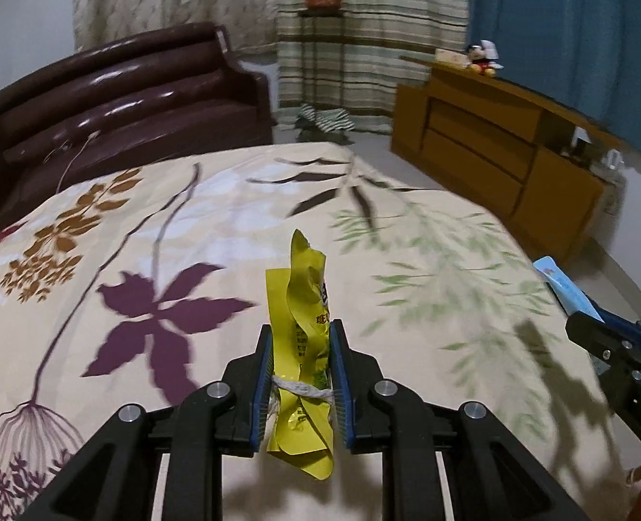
In this image, is point (204, 266) over 10 centimetres away from the camera? Return a boolean.
True

Determine the additional camera distance of point (265, 60) over point (246, 112). I need it in cm.
35.4

Please tell me the depth of point (296, 506) as seen from the camera. I need it in cm.
10.3

